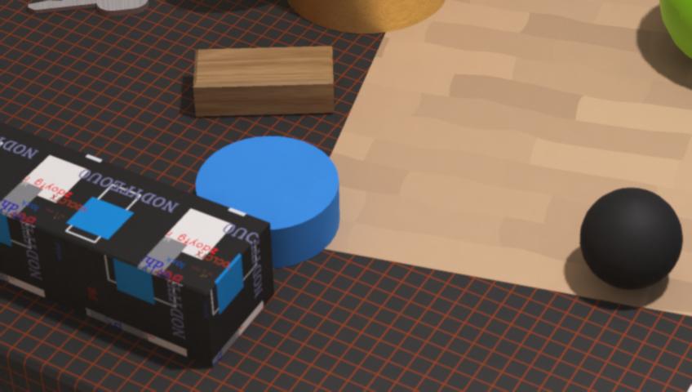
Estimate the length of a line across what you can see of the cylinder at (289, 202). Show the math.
Physical span ≈ 6.0 cm
Endpoints: (230, 145), (330, 241)
Span in pixels = √((330 − 230)² + (241 − 145)²) = 139 px
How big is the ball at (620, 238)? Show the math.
Physical span ≈ 3.9 cm
Endpoints: (579, 238), (682, 238)
Span in pixels = 682 − 579 = 103 px
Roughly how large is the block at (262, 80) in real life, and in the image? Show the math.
Physical span ≈ 6.0 cm
Endpoints: (193, 83), (332, 79)
Span in pixels = √((332 − 193)² + (83 − 79)²) = 139 px
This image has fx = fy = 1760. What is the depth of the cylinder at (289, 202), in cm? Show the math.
Distance = focal length × physical span / span in pixels = 1760 × 6.0 / 139 = 76.0 cm
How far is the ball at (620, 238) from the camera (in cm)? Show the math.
Distance = focal length × physical span / span in pixels = 1760 × 3.9 / 103 = 66.6 cm
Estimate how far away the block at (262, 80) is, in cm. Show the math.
Distance = focal length × physical span / span in pixels = 1760 × 6.0 / 139 = 76.0 cm
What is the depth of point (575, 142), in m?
0.76
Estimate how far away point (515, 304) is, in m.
0.69
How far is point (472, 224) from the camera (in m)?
0.72
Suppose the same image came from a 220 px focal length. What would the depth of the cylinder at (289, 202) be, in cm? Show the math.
Distance = focal length × physical span / span in pixels = 220 × 6.0 / 139 = 9.5 cm
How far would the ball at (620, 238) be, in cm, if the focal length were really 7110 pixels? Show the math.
Distance = focal length × physical span / span in pixels = 7110 × 3.9 / 103 = 269.2 cm
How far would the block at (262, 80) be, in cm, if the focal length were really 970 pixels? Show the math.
Distance = focal length × physical span / span in pixels = 970 × 6.0 / 139 = 41.9 cm
